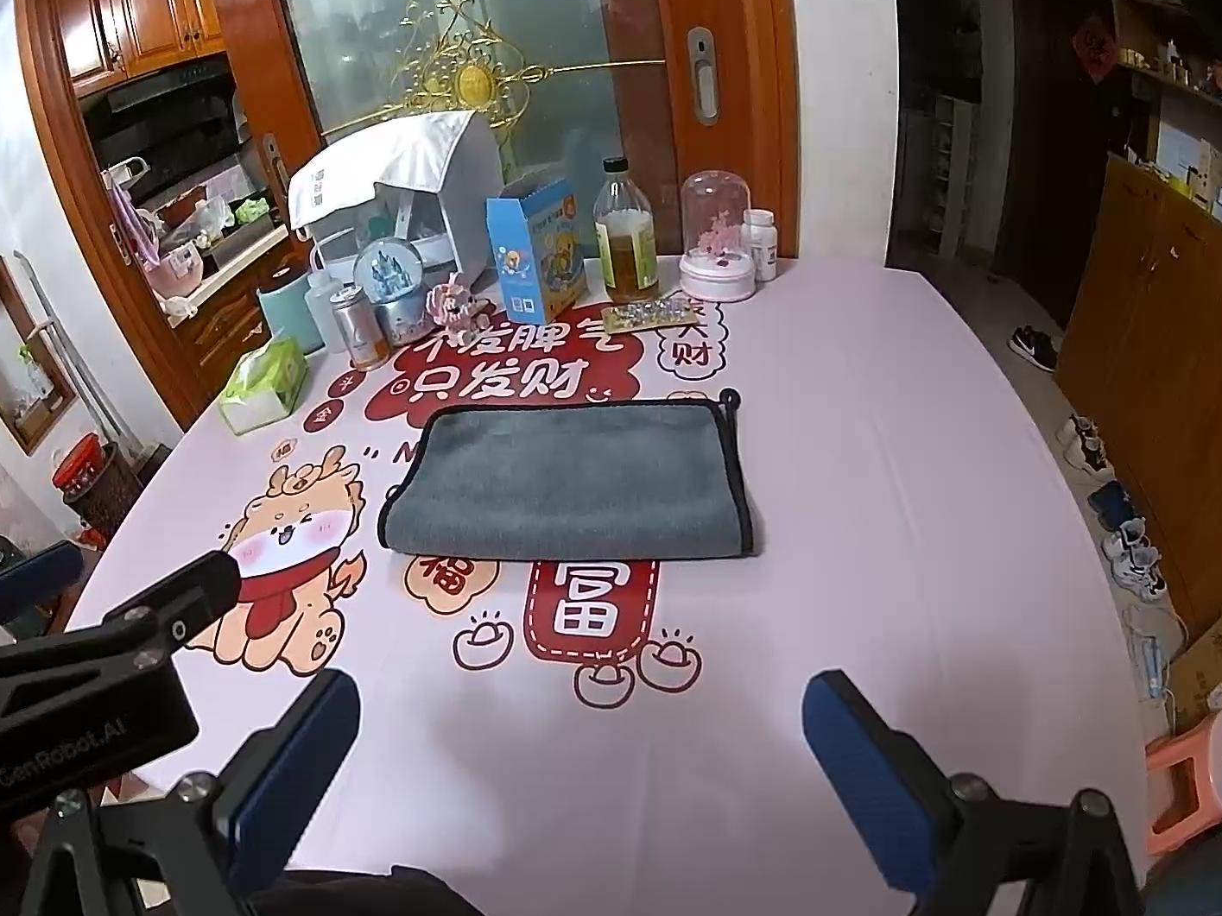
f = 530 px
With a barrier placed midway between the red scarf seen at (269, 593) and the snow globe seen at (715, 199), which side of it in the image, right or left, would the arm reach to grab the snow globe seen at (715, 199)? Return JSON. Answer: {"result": "right"}
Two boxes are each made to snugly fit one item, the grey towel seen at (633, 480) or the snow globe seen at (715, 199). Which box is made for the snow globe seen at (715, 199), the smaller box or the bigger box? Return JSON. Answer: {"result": "the smaller box"}
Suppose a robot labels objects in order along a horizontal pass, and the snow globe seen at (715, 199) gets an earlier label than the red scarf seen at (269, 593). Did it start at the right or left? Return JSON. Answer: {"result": "right"}
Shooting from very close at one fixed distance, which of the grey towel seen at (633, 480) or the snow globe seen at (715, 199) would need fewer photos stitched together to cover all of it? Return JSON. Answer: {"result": "the snow globe"}
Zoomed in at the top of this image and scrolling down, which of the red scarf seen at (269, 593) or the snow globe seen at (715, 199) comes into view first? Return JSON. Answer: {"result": "the snow globe"}
